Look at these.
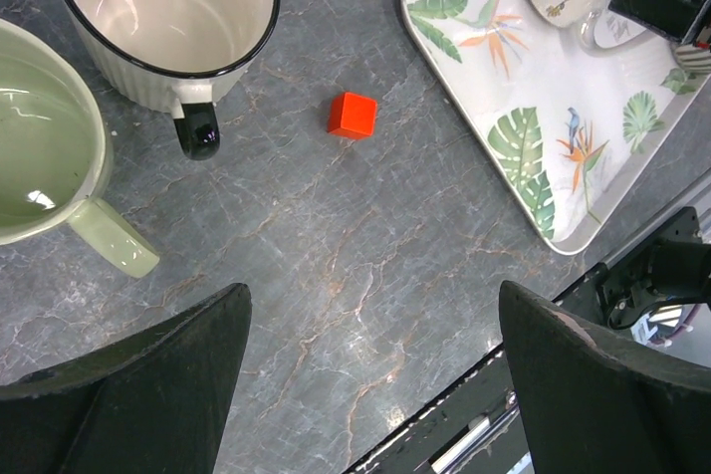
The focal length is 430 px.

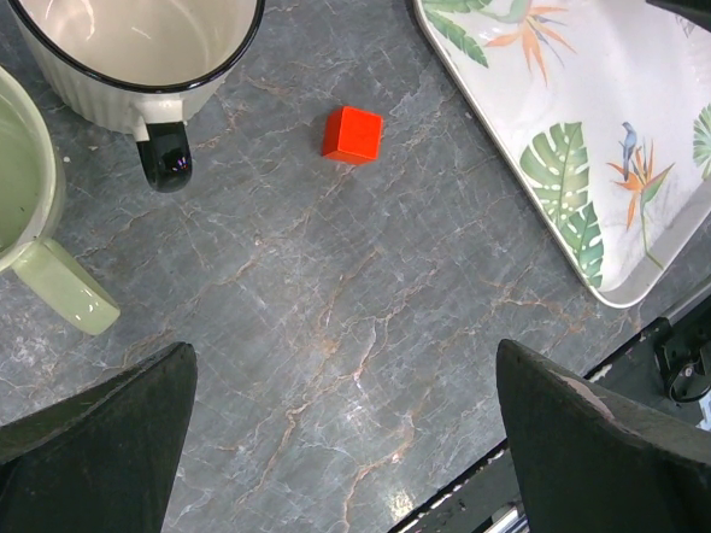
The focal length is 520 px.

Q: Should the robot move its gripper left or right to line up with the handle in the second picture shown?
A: left
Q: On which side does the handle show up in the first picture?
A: left
